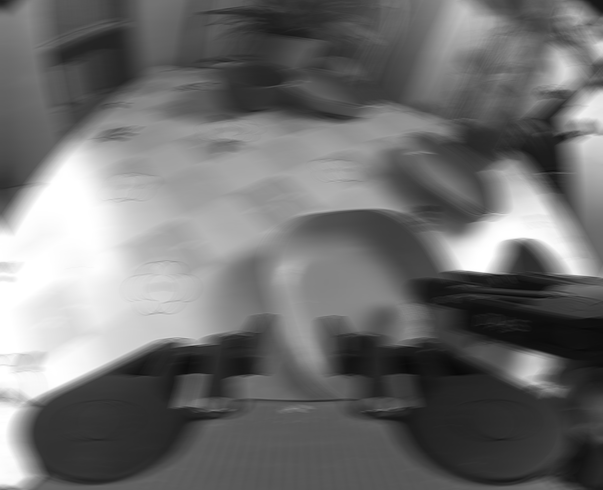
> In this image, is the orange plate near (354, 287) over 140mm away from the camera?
yes
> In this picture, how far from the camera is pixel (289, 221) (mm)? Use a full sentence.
The camera is separated from pixel (289, 221) by 254mm.
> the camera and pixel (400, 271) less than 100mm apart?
no
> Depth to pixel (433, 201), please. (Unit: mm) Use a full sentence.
The z-distance from the camera to pixel (433, 201) is 306mm.
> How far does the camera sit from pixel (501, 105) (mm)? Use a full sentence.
Seen from the camera, pixel (501, 105) lies at a depth of 571mm.
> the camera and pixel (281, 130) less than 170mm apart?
no
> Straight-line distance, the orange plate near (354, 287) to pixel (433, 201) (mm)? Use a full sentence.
In the real scene, the orange plate near (354, 287) and pixel (433, 201) are separated by 180mm, point to point.
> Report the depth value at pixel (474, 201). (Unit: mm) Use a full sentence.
The camera is separated from pixel (474, 201) by 340mm.
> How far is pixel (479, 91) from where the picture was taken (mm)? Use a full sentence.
Pixel (479, 91) sits 558mm from the camera.
